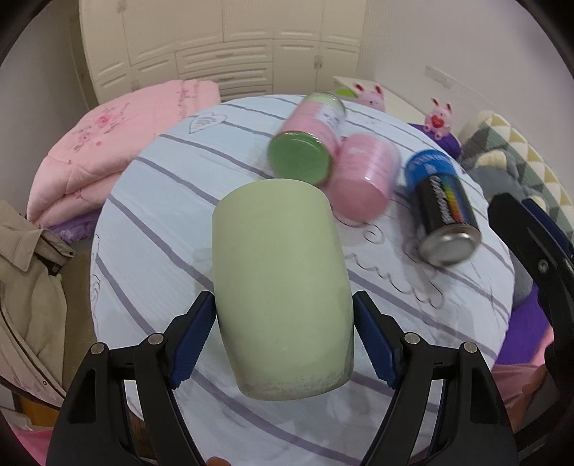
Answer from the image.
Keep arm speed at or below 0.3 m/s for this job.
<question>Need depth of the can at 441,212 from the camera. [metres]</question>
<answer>0.148 meters.</answer>
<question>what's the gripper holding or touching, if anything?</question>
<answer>It has a pale green rounded cylinder between its black fingers.</answer>
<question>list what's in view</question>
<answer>A pale green cylinder, three other can-like cylinders, a round table with a striped cover, a pink padded cloth, small pink toys, white cabinets and black gripper fingers.</answer>
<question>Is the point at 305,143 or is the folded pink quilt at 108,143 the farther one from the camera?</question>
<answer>The folded pink quilt.</answer>
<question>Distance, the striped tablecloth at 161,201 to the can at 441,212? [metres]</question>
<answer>0.269 meters.</answer>
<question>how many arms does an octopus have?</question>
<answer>Eight</answer>
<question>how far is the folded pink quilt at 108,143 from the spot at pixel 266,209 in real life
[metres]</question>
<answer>0.855 meters.</answer>
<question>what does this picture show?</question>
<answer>A black gripper is over a round table with a pale green cylinder between its fingers and several can-like objects behind it.</answer>
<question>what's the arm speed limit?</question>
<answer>0.3 m/s</answer>
